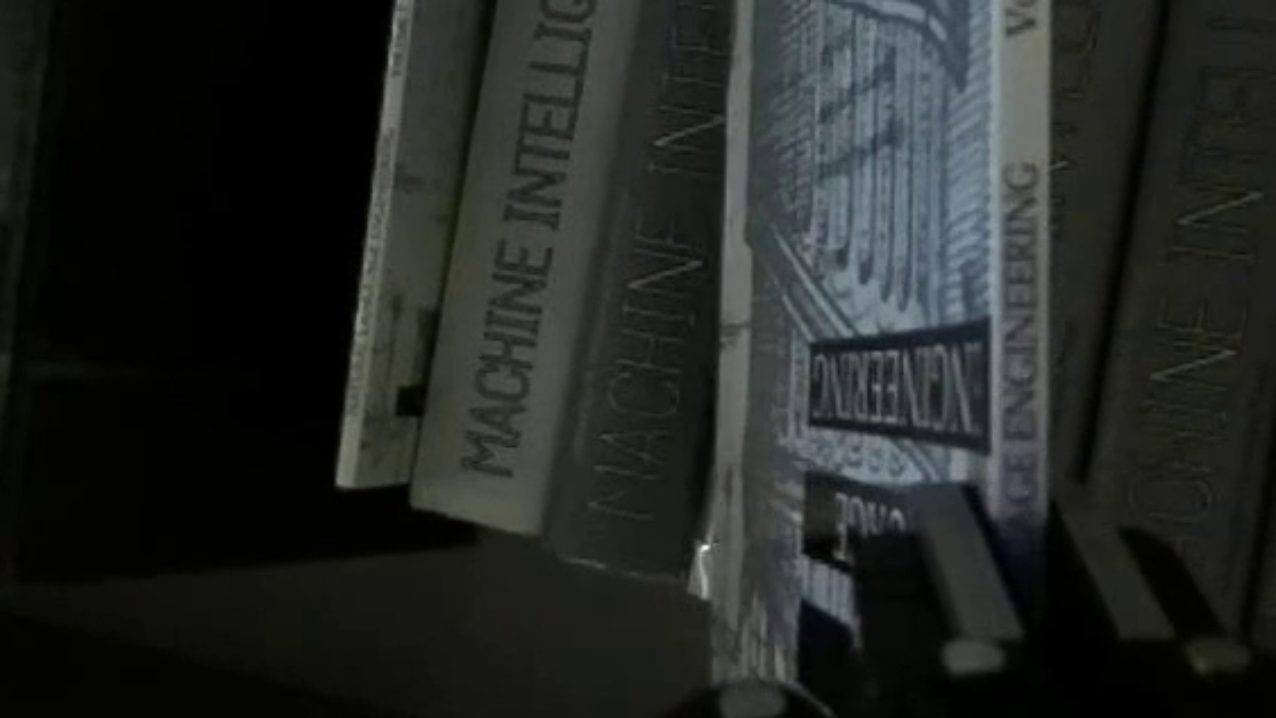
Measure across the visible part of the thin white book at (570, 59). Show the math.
True size ~ 3.8 cm
Opposite edges: (487, 44), (626, 69)
Size in the image = sqrt((626 - 487)**2 + (69 - 44)**2) = 141 px
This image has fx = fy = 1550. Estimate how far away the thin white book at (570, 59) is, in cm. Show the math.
Depth = focal length * true size / size in the image = 1550 * 3.8 / 141 = 41.8 cm
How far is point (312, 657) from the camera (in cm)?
59.0
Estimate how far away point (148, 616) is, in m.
0.61
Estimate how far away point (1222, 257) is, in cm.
35.0
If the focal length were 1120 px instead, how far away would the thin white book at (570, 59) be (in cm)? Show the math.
Depth = focal length * true size / size in the image = 1120 * 3.8 / 141 = 30.2 cm
